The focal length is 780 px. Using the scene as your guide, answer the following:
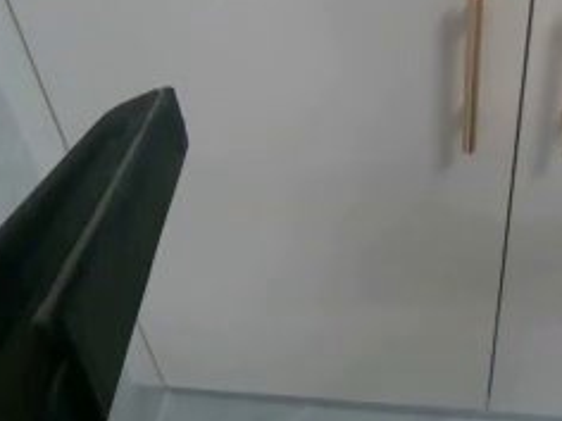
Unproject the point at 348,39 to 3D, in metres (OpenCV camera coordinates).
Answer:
(0.050, -0.129, 0.577)

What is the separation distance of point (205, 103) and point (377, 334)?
34.4cm

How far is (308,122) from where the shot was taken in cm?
64.8

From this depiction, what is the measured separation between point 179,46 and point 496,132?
0.260 m

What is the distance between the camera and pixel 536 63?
55.2cm

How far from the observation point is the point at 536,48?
0.543 meters

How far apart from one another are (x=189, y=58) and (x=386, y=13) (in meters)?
0.167

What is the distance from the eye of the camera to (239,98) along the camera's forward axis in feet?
2.116

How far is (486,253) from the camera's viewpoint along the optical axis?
724mm

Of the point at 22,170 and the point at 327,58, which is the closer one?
the point at 327,58

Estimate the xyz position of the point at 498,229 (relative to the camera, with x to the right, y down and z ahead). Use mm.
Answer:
(198, 18, 695)

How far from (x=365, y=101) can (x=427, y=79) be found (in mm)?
56

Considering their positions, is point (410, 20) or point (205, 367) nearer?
point (410, 20)

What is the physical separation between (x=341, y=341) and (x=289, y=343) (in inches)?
2.39

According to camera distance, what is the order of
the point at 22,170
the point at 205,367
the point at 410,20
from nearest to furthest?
the point at 410,20 < the point at 22,170 < the point at 205,367

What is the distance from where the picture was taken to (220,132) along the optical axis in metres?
0.678

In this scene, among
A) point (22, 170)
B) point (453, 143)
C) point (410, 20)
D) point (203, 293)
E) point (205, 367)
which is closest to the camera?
point (410, 20)

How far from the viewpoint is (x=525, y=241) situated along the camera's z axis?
699 millimetres

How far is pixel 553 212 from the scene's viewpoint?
0.664m

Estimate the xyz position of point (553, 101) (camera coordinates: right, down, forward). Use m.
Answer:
(0.209, -0.084, 0.574)

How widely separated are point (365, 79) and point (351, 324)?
34.1 centimetres

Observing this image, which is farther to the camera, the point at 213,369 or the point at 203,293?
the point at 213,369

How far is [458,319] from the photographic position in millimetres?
811
